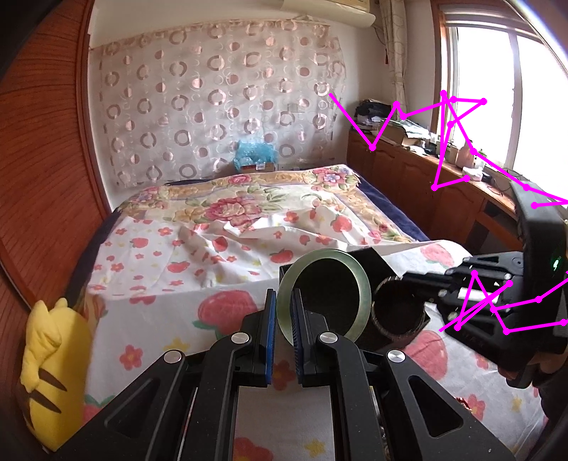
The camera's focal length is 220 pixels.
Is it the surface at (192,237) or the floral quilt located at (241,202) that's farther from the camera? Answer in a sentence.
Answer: In this photo, of the surface at (192,237) and the floral quilt located at (241,202), the more distant one is the floral quilt located at (241,202).
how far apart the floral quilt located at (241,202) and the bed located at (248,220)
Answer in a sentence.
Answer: Going straight from the floral quilt located at (241,202) to the bed located at (248,220) covers 196 millimeters.
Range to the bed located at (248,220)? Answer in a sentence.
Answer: Measured from the camera, the bed located at (248,220) is 906 millimeters away.
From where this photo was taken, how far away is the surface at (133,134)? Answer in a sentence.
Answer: The distance between the lens and the surface at (133,134) is 1383 millimeters.
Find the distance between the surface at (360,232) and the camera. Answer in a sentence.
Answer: The surface at (360,232) appears at a camera distance of 720 millimeters.
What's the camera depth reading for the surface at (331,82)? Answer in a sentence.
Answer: The distance from the camera to the surface at (331,82) is 1590 millimeters.
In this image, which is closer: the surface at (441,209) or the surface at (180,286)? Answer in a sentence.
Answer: Between the surface at (441,209) and the surface at (180,286), the one more in the foreground is the surface at (180,286).
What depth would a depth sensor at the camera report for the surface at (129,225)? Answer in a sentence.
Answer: From the lens, the surface at (129,225) is about 789 millimeters away.
